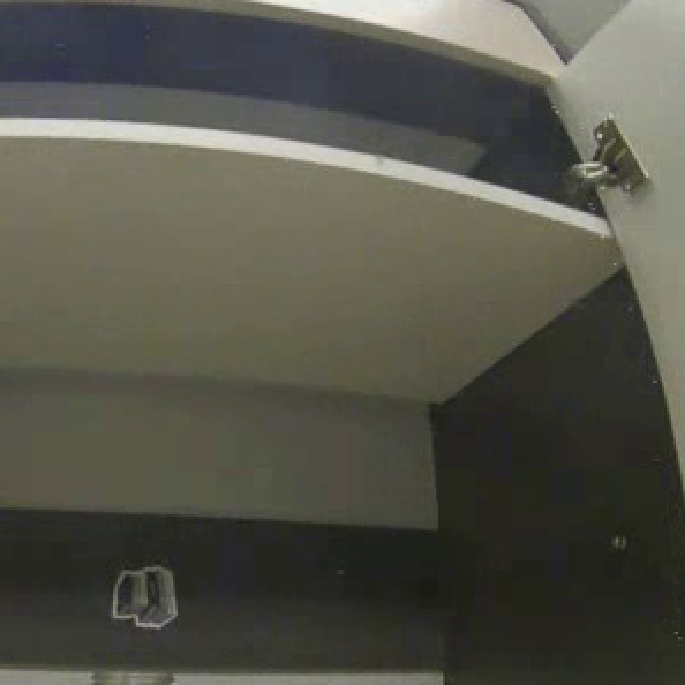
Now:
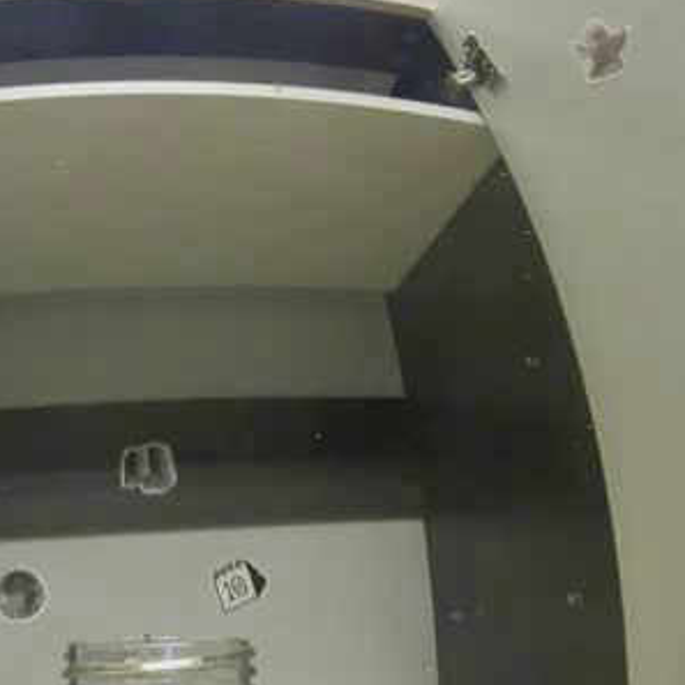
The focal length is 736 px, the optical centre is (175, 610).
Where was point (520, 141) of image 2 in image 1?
[655, 261]
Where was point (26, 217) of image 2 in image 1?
[37, 284]
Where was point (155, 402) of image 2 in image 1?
[159, 516]
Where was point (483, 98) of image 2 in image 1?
[614, 201]
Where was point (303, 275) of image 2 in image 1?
[348, 378]
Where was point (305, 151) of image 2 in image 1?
[394, 243]
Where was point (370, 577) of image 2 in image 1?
out of view
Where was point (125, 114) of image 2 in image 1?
[184, 172]
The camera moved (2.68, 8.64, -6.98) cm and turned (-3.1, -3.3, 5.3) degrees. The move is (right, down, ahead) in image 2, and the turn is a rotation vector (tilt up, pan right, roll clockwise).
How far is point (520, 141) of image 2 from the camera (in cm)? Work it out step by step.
Same point in image 1: (655, 261)
Lens distortion: too large to triangulate
Depth ≈ 30.3 cm
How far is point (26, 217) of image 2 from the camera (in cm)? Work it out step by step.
Same point in image 1: (37, 284)
Lens distortion: too large to triangulate
Depth ≈ 43.2 cm
